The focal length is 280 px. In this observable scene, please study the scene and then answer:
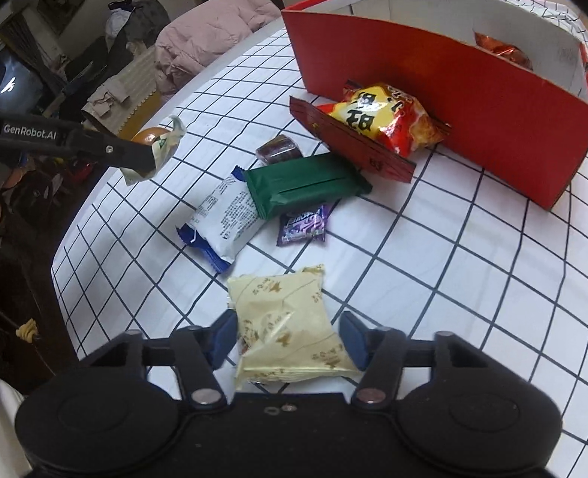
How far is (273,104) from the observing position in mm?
302

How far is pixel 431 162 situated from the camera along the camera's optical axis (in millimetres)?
210

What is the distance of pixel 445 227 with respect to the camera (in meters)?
0.18

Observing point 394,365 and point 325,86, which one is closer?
point 394,365

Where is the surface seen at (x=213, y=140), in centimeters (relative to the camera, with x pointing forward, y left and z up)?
(29.9, 9.3, 11.4)

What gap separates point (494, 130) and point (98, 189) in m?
0.48

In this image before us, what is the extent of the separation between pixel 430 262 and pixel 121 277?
0.28 meters

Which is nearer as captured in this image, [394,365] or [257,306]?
[394,365]

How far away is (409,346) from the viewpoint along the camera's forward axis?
3.20 inches

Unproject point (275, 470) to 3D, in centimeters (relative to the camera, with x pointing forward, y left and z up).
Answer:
(3.5, 0.3, -3.9)

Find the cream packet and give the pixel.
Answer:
[288, 325]

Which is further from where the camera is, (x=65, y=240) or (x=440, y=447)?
(x=65, y=240)

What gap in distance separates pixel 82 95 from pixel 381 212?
2124 mm

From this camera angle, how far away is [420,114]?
18.4cm

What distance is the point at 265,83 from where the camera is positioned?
33.4cm

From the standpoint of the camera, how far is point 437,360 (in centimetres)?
6.8

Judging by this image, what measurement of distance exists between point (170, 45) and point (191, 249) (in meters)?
1.06

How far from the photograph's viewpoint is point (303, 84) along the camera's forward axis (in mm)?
310
